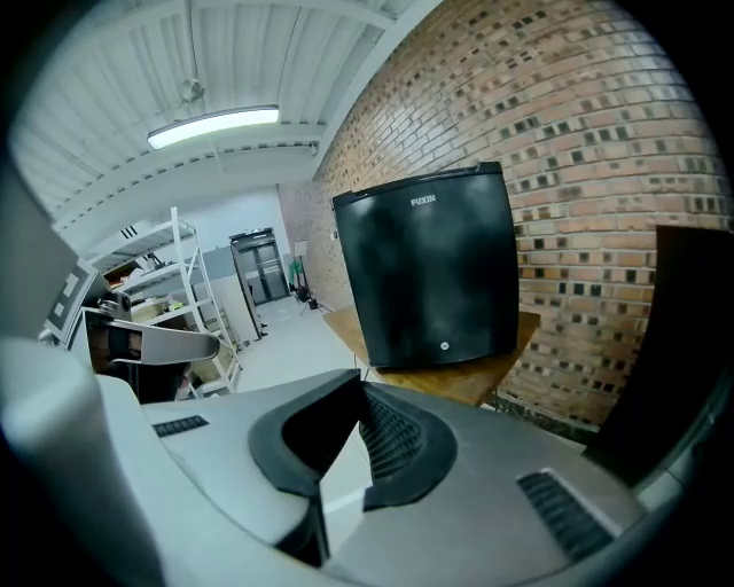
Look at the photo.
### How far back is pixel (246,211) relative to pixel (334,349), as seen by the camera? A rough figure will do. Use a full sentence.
From the viewpoint, pixel (246,211) is farther than pixel (334,349) by approximately 2.0 m.

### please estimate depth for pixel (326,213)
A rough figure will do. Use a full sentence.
From the viewpoint of this photo, pixel (326,213) is 2.4 m away.

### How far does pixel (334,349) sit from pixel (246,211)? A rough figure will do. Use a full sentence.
The direct distance between pixel (246,211) and pixel (334,349) works out to 4.6 m.

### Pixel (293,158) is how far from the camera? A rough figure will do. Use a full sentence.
In camera coordinates, pixel (293,158) has a depth of 2.1 m.

